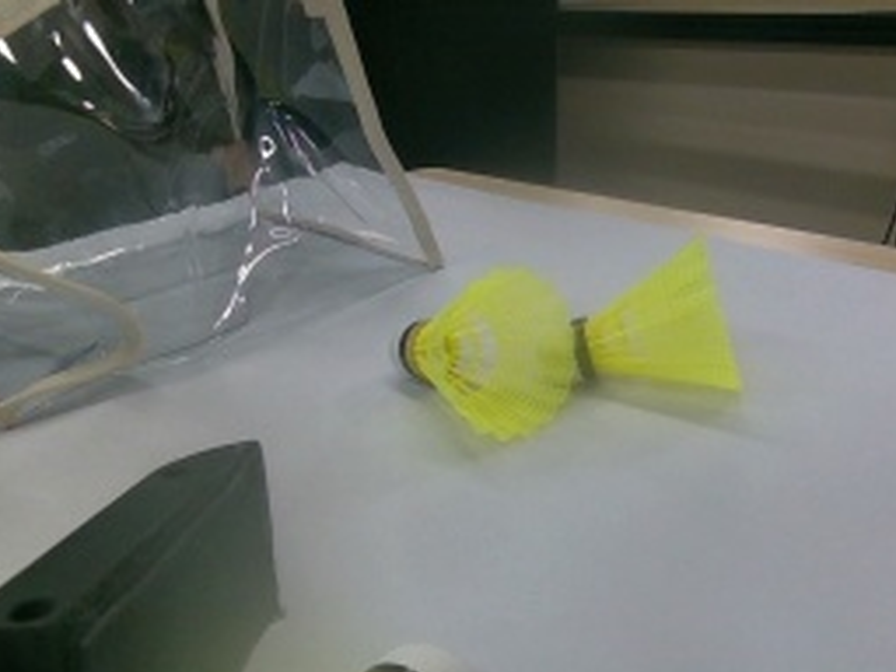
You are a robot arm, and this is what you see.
Query: For someone behind the camera facing the same way, is the bag near [40, 148] on their right-hand side?
Result: no
Query: Measuring sideways from the bag near [40, 148], which edge of the frame, left or right, could a ruler reach only in the longest distance?
Result: right
